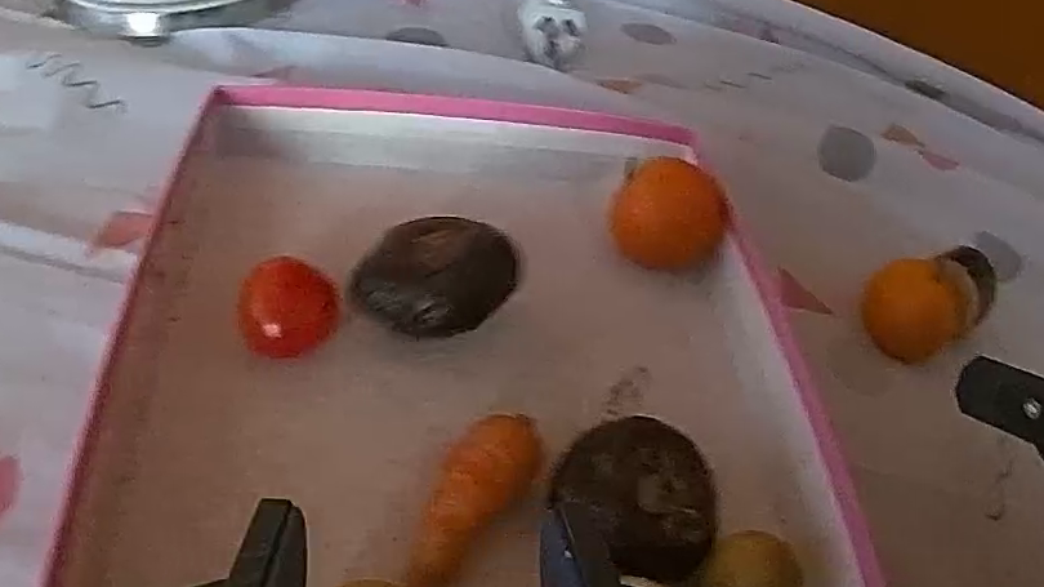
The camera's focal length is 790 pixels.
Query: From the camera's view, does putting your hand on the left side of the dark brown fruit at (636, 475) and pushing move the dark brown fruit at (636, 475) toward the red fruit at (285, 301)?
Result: no
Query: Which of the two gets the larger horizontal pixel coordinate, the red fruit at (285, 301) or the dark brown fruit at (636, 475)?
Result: the dark brown fruit
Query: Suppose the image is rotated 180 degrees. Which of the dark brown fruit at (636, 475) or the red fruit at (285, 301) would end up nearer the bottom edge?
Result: the red fruit
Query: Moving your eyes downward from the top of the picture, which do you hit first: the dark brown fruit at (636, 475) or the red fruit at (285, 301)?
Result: the red fruit
